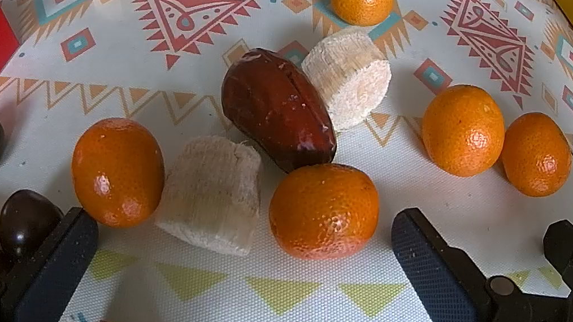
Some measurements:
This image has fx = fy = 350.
length estimate for the large brown date @ (270, 99) (cm): 4.5
width across the large brown date @ (270, 99) (cm): 2.6
